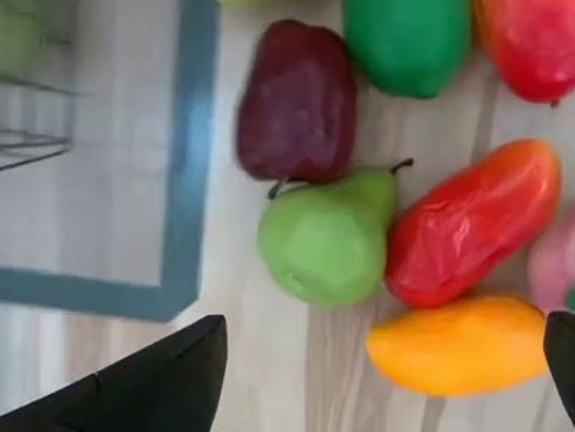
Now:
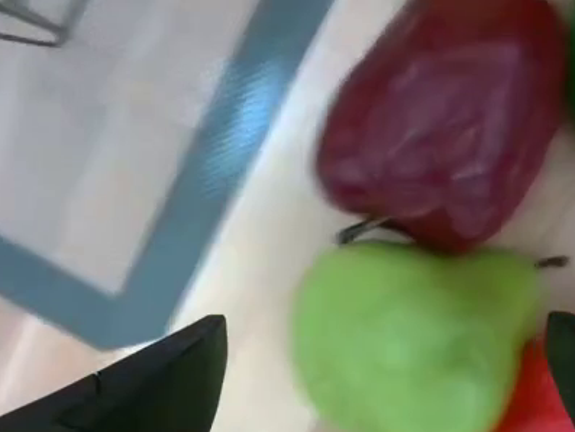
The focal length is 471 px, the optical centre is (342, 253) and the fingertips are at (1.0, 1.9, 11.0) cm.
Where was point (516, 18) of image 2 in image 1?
[307, 46]
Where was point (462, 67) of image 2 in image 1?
[289, 82]
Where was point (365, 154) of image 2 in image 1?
[259, 145]
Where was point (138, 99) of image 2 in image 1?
[127, 163]
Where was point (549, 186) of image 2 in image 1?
[383, 121]
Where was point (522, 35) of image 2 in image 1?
[313, 54]
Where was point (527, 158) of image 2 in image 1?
[341, 117]
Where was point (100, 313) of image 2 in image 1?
[153, 301]
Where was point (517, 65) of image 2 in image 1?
[316, 71]
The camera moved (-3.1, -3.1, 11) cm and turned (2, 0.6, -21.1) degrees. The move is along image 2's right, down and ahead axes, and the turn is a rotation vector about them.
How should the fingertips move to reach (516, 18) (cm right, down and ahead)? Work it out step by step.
Same point in image 1: (307, 46)
Lens distortion: small
With the camera's turn undone = (307, 46) rotated by (-2, -0.6, 21.1) degrees = (376, 65)
Parallax in x = 376 − 516 = -140 px
Pixels from centre = 376 − 342 = 34 px
Depth = (focal length × move right − pixels from centre × move ahead) / parallax = (471 × (-3.1) − 34 × 11) / (-140) = (-1460.1 − 374) / (-140) = -1834.1 / (-140) = 13.1 cm
Right of the camera = (x − centre x) × depth / focal length = (516 − 342) × 13.1 / 471 = 4.8 cm
Down from the camera = (y − centre y) × depth / focal length = (18 − 253) × 13.1 / 471 = -6.5 cm
Offset = (right, down, depth) − fingertips = (4.8, -6.5, 13.1) − (1.0, 1.9, 11.0) = (3.8, -8.4, 2.1) cm
Between the fingers? no
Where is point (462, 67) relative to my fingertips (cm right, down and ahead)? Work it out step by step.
Same point in image 1: (289, 82)
Lens distortion: small
With the camera's turn undone = (289, 82) rotated by (-2, -0.6, 21.1) degrees = (346, 92)
Parallax in x = 346 − 462 = -116 px
Pixels from centre = 346 − 342 = 4 px
Depth = (focal length × move right − pixels from centre × move ahead) / parallax = (471 × (-3.1) − 4 × 11) / (-116) = (-1460.1 − 44) / (-116) = -1504.1 / (-116) = 13.0 cm
Right of the camera = (x − centre x) × depth / focal length = (462 − 342) × 13.0 / 471 = 3.3 cm
Down from the camera = (y − centre y) × depth / focal length = (67 − 253) × 13.0 / 471 = -5.1 cm
Offset = (right, down, depth) − fingertips = (3.3, -5.1, 13.0) − (1.0, 1.9, 11.0) = (2.3, -7.0, 2.0) cm
Between the fingers? no
